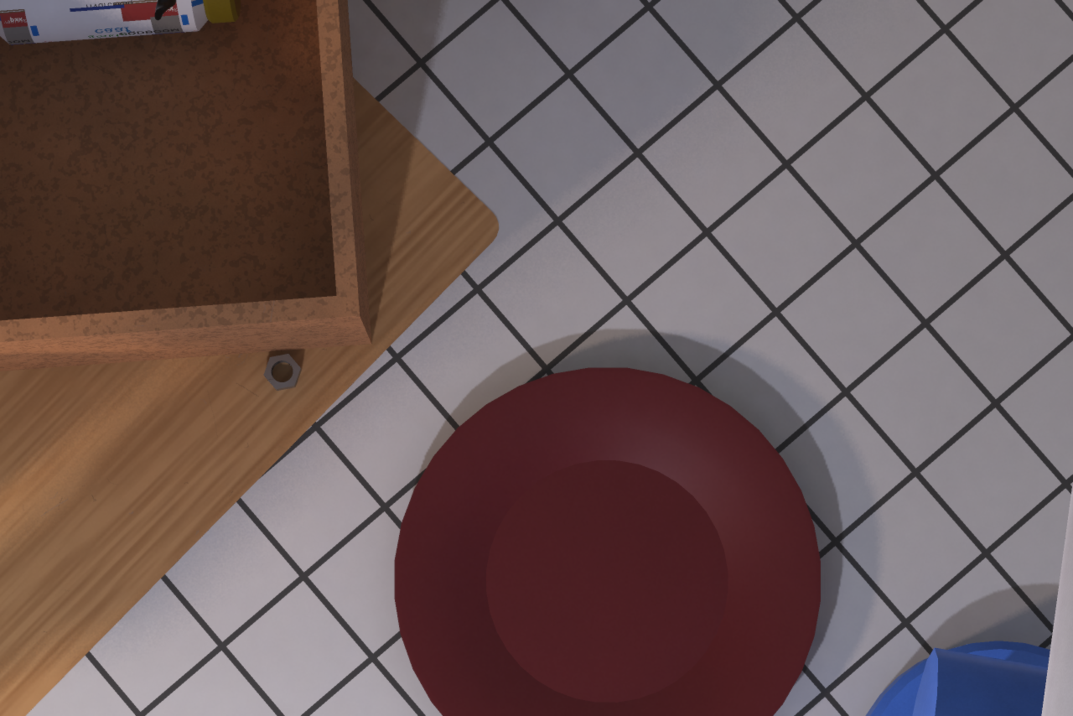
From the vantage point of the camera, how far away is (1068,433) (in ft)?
5.915

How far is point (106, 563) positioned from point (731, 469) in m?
0.308

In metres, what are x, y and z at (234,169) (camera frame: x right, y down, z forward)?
(-0.149, -0.093, 1.813)

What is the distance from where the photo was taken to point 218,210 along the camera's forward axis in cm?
181.1

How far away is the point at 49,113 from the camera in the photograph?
1.816 m

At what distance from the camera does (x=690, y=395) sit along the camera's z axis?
178.8 cm

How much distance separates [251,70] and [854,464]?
355 millimetres

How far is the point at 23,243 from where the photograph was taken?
5.938ft

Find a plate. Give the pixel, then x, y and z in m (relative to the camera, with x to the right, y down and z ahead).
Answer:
[607, 557], at (0.035, 0.097, 1.793)

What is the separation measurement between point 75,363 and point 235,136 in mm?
137

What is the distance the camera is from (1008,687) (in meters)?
1.561

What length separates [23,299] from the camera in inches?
71.14

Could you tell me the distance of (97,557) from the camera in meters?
1.797

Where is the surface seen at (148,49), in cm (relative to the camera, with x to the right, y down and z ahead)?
(-19.2, -15.2, 182.0)

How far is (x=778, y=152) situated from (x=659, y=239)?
0.073 m
